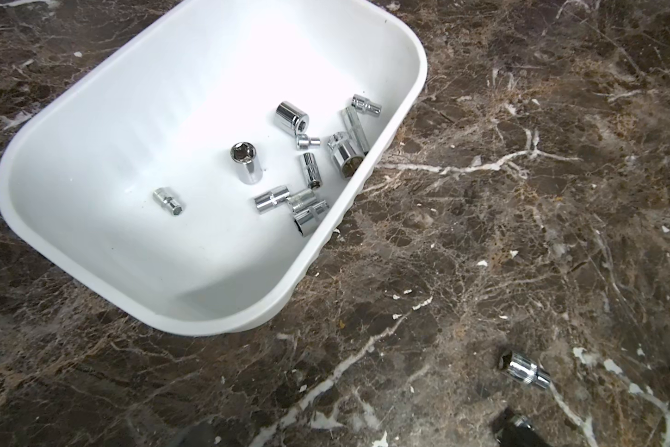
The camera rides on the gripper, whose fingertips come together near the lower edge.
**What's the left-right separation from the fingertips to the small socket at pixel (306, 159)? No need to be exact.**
Left 4 cm.

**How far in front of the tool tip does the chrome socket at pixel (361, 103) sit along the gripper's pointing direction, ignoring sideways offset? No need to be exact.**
23 cm.

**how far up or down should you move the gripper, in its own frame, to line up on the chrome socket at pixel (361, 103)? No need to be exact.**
Up 8 cm.

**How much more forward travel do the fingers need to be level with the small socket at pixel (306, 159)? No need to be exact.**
19 cm.

